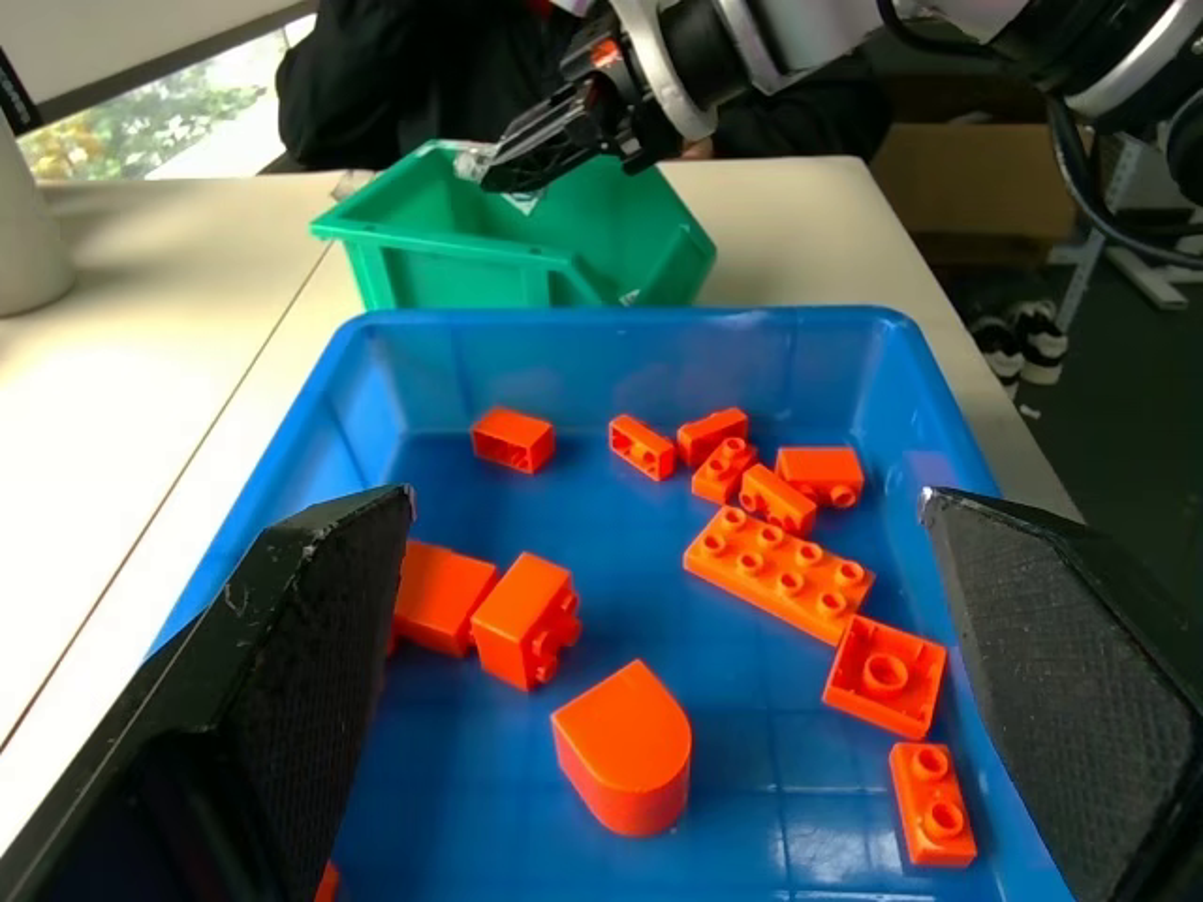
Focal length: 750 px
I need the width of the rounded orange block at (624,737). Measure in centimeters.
3.6 cm
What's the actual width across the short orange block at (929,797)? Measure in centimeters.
1.7 cm
